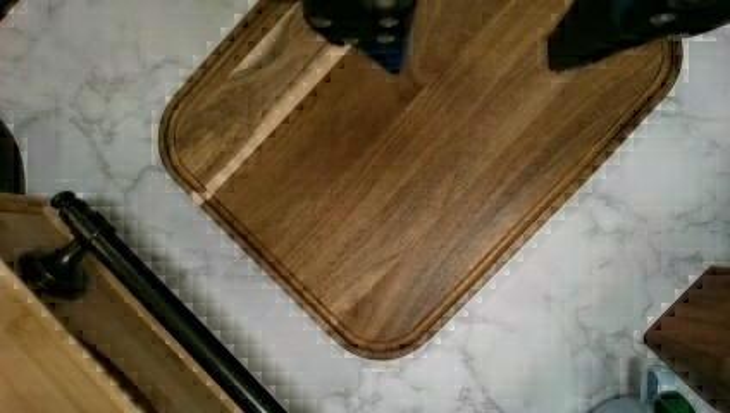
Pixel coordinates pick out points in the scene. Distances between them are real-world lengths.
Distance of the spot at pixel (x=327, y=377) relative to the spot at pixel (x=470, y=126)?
9.8 inches

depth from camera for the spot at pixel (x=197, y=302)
18.9 inches

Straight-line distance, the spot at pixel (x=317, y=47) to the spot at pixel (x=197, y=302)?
9.9 inches

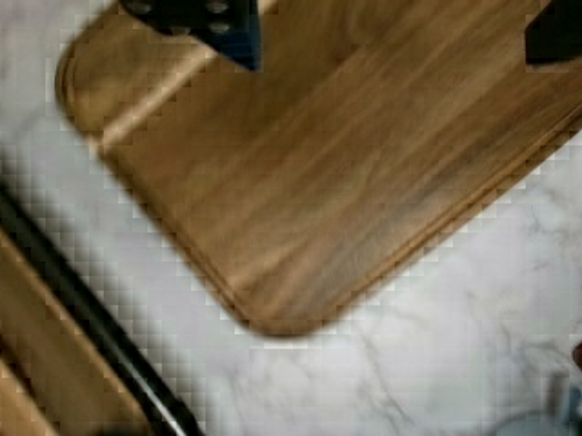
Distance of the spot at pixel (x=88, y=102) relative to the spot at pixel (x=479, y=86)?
11.9 inches

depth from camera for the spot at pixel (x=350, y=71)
16.6 inches

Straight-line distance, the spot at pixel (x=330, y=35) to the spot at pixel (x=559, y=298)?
10.2 inches

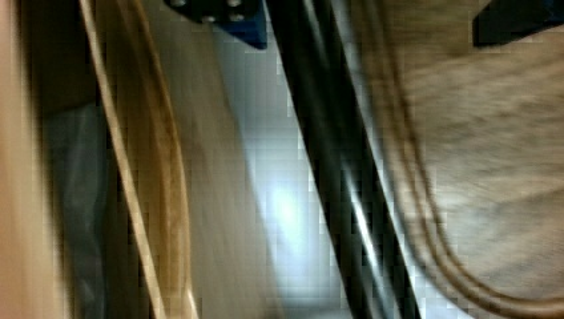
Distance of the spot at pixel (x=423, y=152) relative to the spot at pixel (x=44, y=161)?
6.3 inches

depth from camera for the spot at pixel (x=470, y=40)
7.8 inches

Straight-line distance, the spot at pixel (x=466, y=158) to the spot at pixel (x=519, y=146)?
0.9 inches

